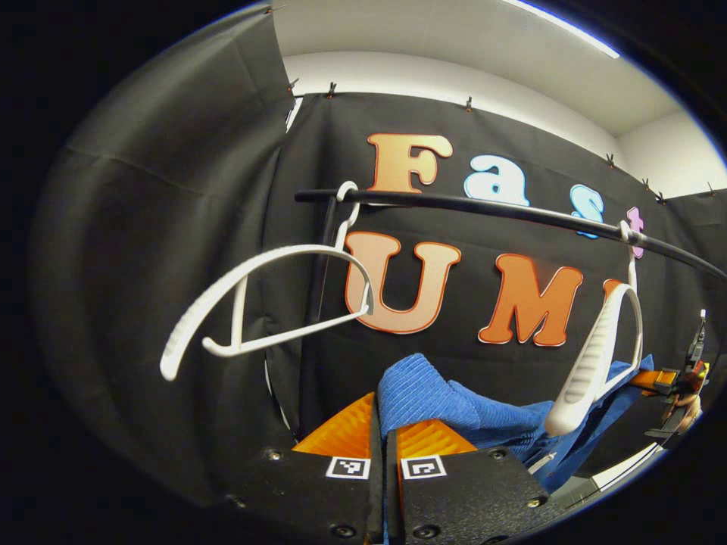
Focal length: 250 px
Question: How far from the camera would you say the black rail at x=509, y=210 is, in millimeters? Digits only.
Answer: 195

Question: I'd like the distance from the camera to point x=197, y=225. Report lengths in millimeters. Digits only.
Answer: 423

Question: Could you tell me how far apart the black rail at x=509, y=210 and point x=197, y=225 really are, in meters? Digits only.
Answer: 0.551

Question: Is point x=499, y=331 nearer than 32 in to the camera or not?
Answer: yes

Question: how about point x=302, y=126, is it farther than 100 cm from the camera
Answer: no

